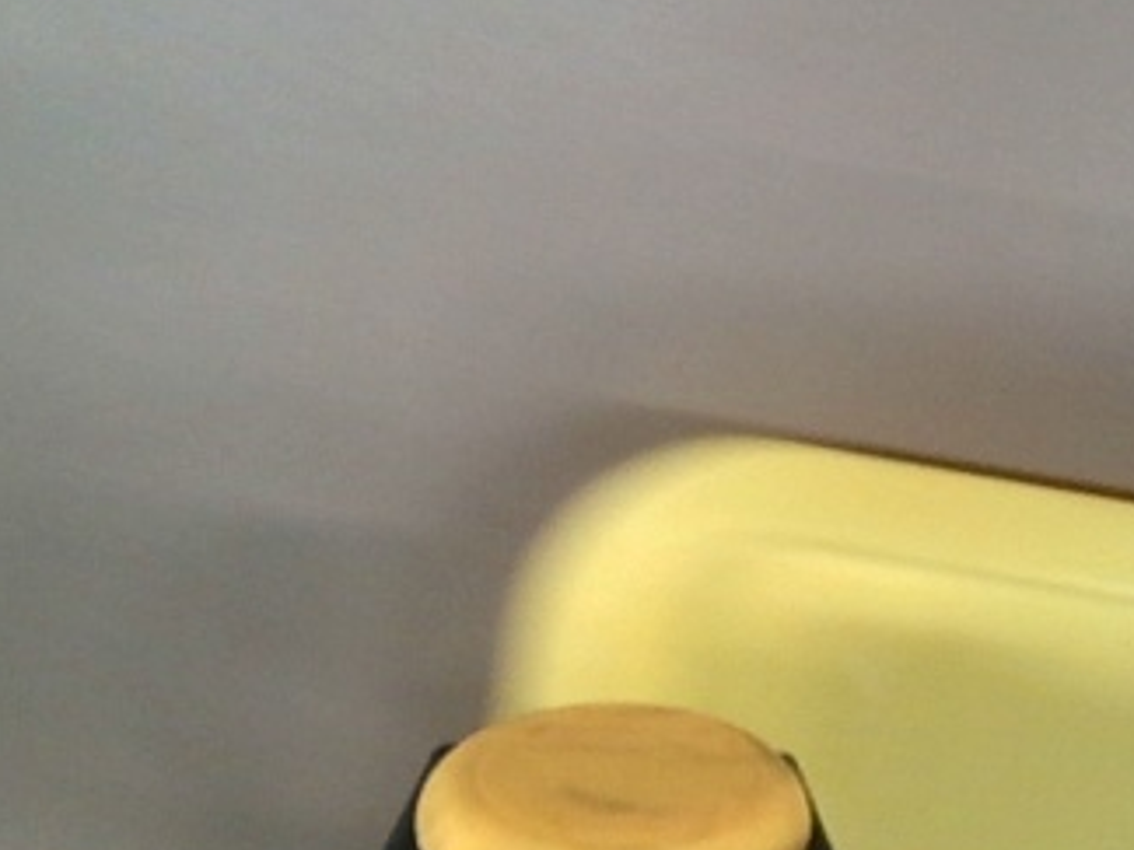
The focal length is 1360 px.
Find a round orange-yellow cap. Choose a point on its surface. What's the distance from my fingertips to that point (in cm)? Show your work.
Where the fingertips would meet: at (630, 834), depth ≈ 16.4 cm
Round orange-yellow cap: at (614, 813), depth ≈ 13.0 cm
Forward = object depth − fingertip depth = 13.0 − 16.4 = -3.4 cm
Right of the fingertips ≈ 0.1 cm
Down from the fingertips ≈ -1.4 cm
Total distance = √(forward² + right² + down²) = √((-3.4)² + 0.1² + (-1.4)²) = 3.7 cm
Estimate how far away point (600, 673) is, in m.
0.206
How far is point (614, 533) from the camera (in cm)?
20.2
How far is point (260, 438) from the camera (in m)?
0.231
